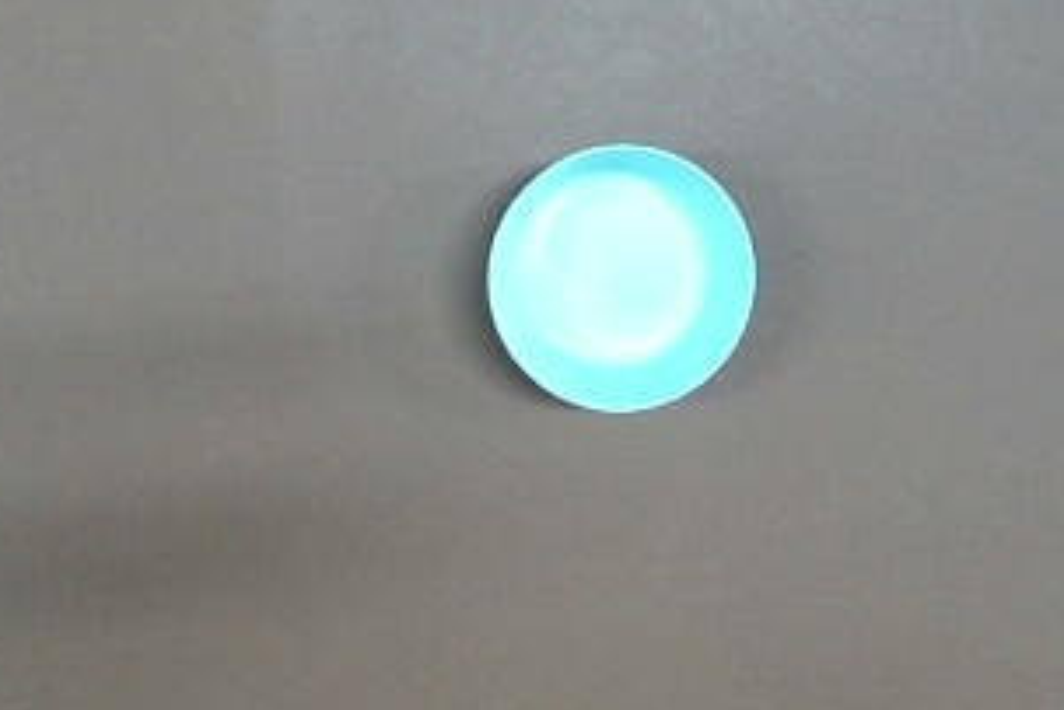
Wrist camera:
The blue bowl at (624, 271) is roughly 12 cm across.
